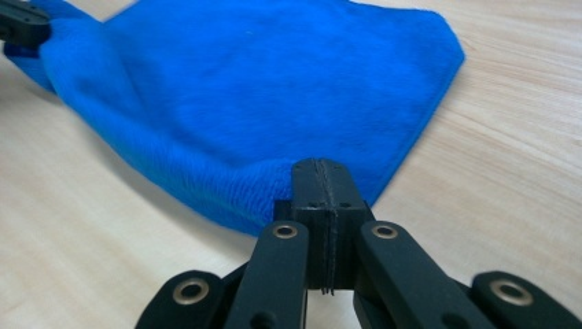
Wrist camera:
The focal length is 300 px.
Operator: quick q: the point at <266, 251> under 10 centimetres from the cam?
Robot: yes
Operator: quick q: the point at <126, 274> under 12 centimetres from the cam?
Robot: no
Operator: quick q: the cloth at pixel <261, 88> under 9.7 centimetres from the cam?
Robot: no
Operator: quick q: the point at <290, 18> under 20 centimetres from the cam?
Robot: no
